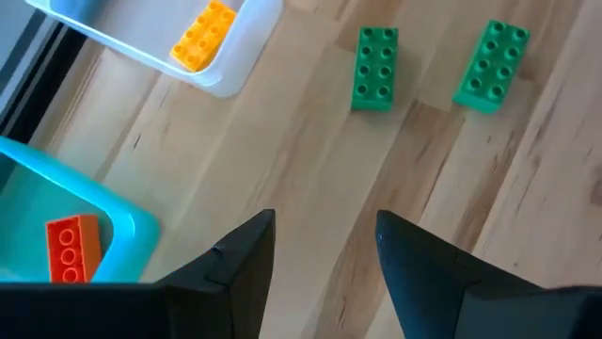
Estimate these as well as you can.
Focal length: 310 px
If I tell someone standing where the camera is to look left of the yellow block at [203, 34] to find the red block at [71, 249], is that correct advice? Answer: Yes.
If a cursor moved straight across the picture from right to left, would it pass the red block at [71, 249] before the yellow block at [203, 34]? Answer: No.
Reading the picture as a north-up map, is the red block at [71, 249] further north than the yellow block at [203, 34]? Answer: No.
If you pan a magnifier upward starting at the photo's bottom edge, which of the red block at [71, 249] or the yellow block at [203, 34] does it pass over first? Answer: The red block.
